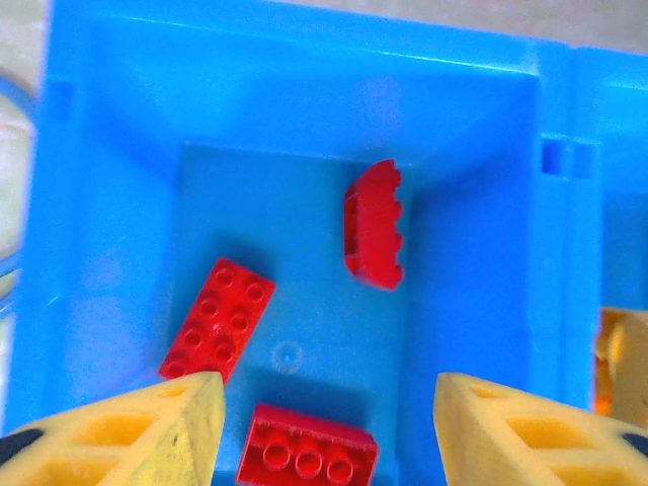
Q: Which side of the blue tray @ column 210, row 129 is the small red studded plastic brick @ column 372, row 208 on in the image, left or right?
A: right
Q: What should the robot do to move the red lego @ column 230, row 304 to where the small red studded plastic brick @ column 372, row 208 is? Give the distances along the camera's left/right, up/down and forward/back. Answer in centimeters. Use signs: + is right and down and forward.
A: 6.9, -4.7, -0.1
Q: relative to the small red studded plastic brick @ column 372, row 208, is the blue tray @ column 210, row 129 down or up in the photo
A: up
